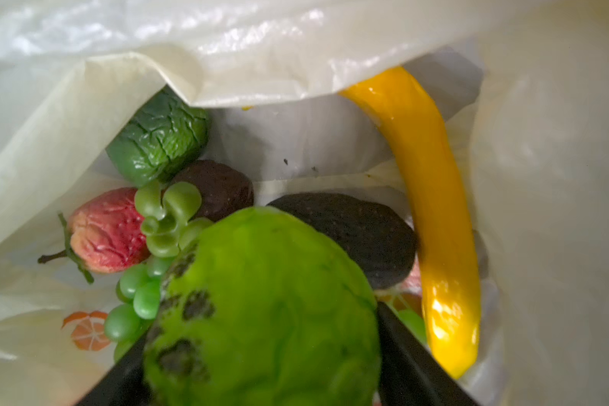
To be at the bumpy green fruit located at column 220, row 339, must the dark purplish fruit located at column 366, row 227 go farther from the camera or closer to it?
1. farther
2. closer
2

in the image, relative to the dark purplish fruit located at column 366, row 227, is the bumpy green fruit located at column 220, row 339 left or right?
1. right
2. left
2

